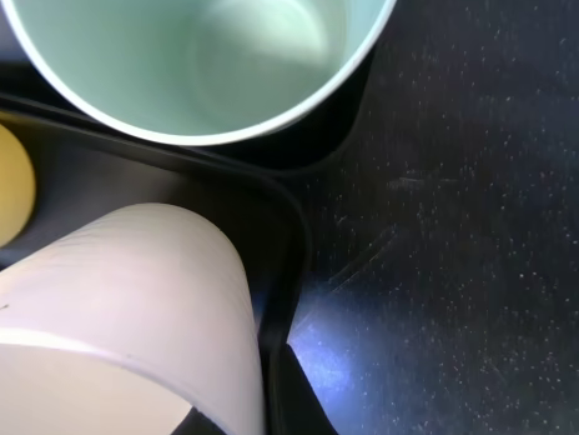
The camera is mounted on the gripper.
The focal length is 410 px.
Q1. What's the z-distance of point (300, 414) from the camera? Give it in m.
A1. 0.066 m

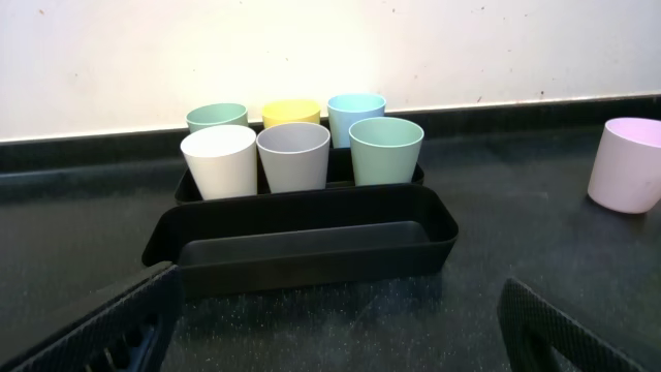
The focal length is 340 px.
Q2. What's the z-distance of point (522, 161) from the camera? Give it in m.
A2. 0.459 m

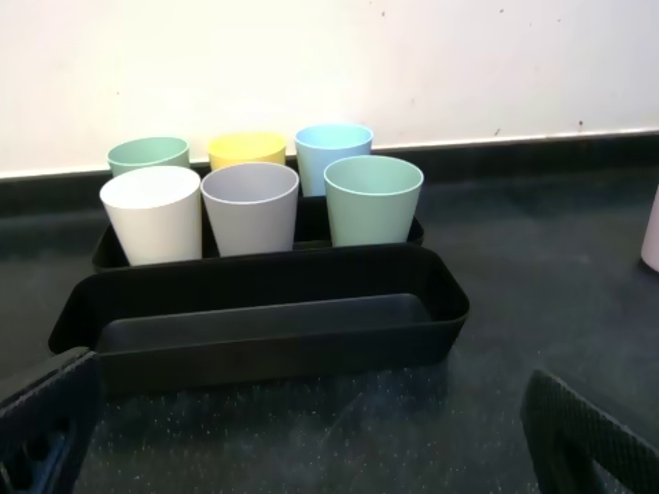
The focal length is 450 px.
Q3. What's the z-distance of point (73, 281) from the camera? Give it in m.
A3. 0.371 m

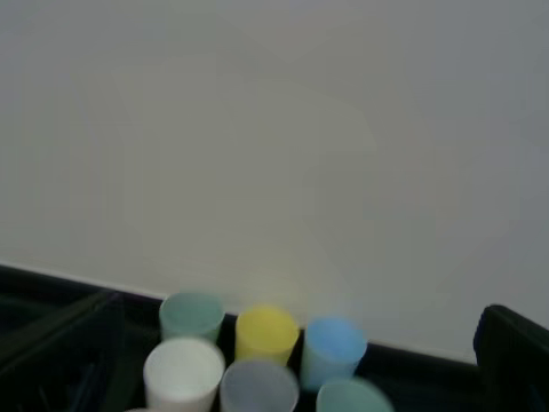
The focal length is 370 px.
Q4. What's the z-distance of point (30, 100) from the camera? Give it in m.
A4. 0.443 m

